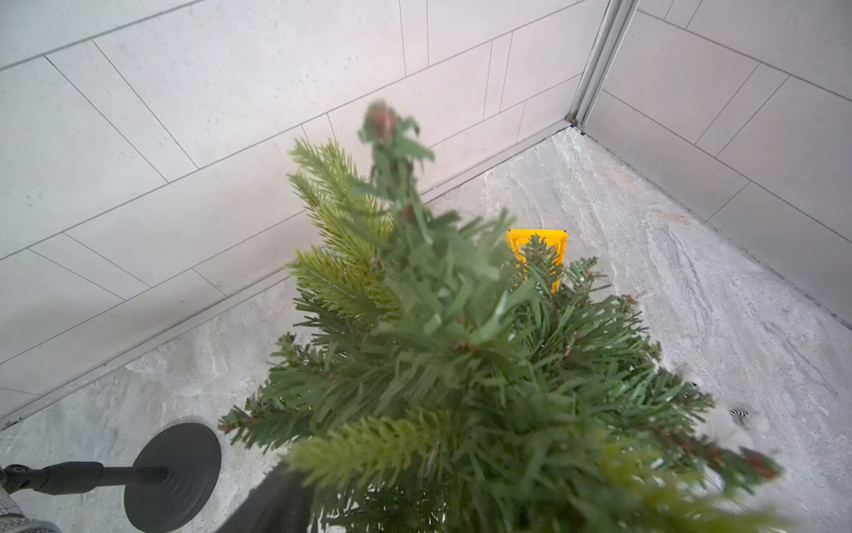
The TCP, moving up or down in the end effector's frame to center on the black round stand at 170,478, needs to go 28 centimeters down.
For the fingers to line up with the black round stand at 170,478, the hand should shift 30 centimeters left.
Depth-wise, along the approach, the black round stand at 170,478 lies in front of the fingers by 16 centimeters.
